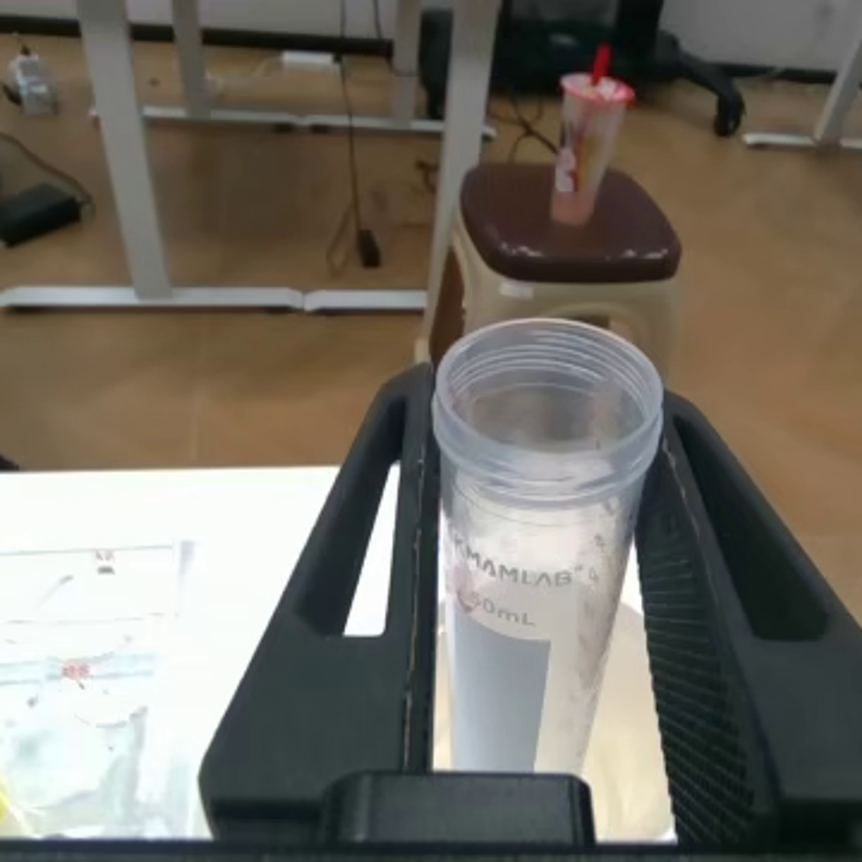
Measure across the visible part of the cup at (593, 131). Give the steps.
Real size: about 17.5 cm
Edge pixels: (586, 220), (598, 82)
Size in pixels = sqrt((598 - 586)^2 + (220 - 82)^2) = 139 px
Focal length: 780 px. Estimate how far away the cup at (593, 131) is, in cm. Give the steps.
Distance = focal length * real size / size in pixels = 780 * 17.5 / 139 = 98.2 cm
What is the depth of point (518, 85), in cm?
268.9
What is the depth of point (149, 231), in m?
1.457
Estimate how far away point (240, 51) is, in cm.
270.3
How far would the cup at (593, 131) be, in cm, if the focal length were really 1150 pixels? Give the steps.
Distance = focal length * real size / size in pixels = 1150 * 17.5 / 139 = 144.8 cm
